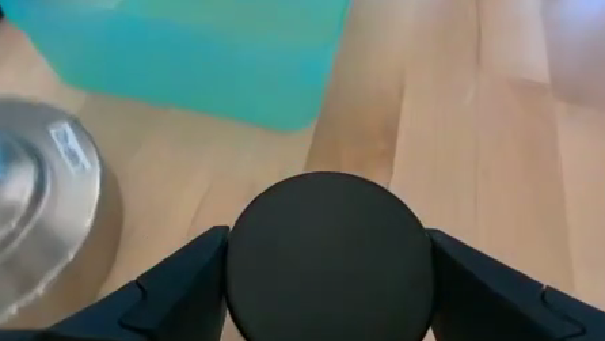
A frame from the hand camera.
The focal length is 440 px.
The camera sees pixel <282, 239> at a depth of 9.7 cm.
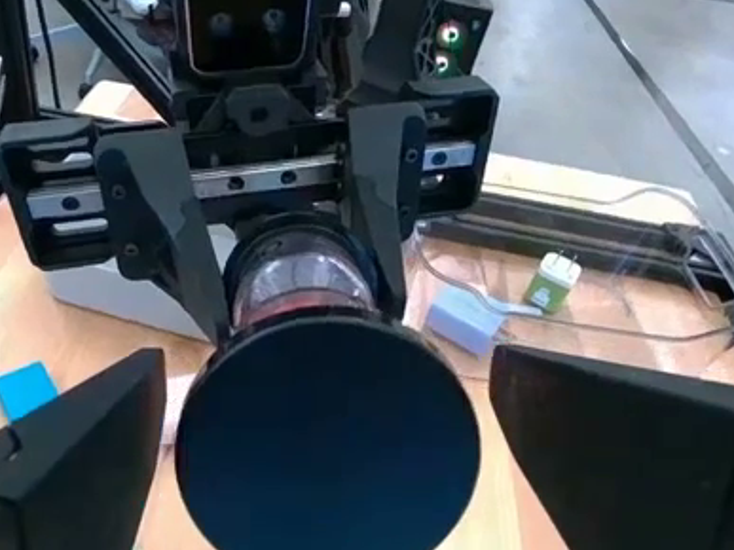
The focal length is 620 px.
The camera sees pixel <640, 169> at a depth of 275.4 cm.
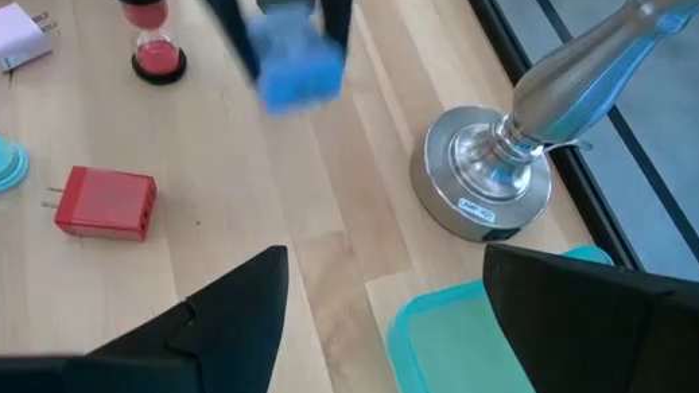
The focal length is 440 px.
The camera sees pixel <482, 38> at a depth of 51.4 cm.
